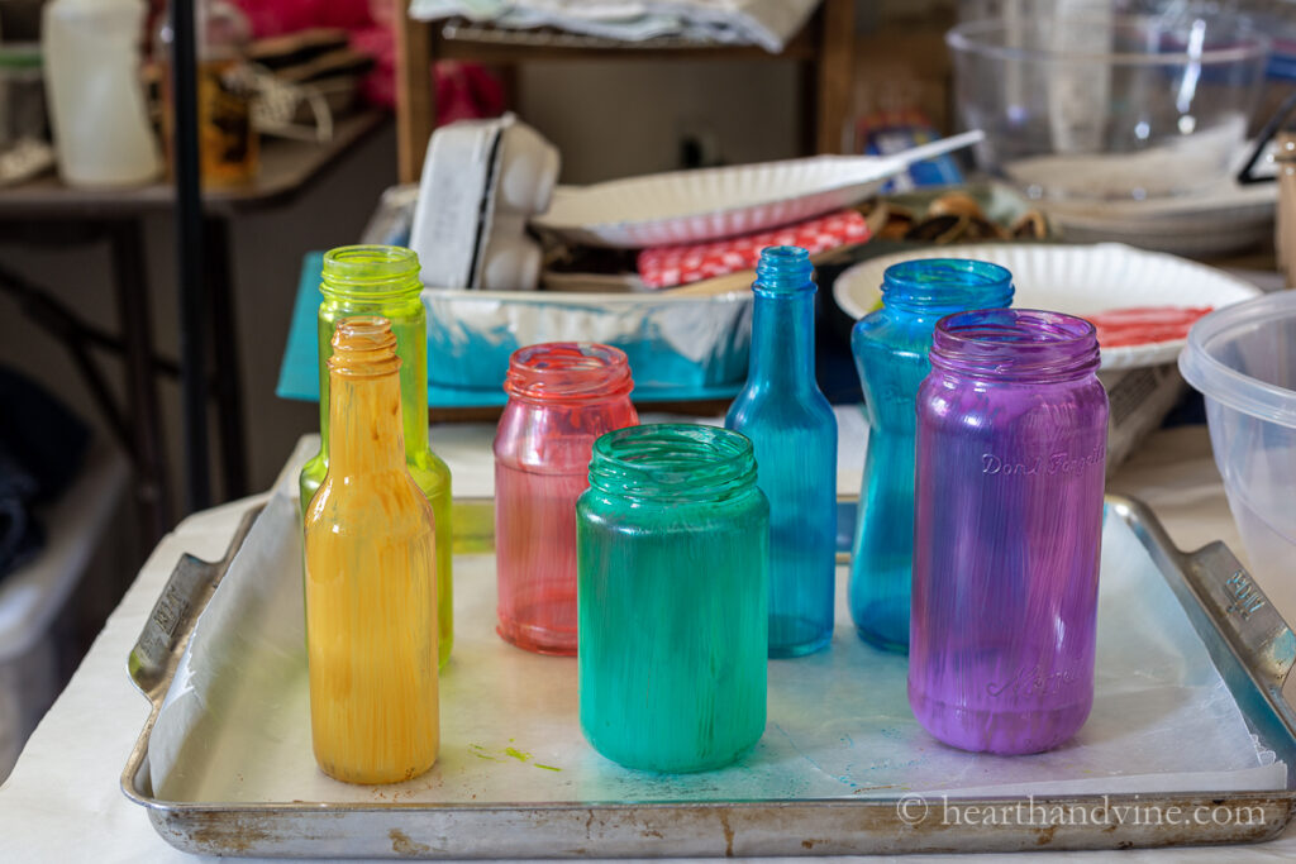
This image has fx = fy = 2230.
> How far back from the lens is the painted glass bottle at pixel (371, 577), in mm? Format: JSON
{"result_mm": 812}
> In this picture, how far from the camera is the purple mason jar at pixel (1006, 531), in mm? Format: JSON
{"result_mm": 824}
> What's the distance from my viewpoint to the green painted jar at pixel (409, 324), in mm? Format: JSON
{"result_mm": 889}
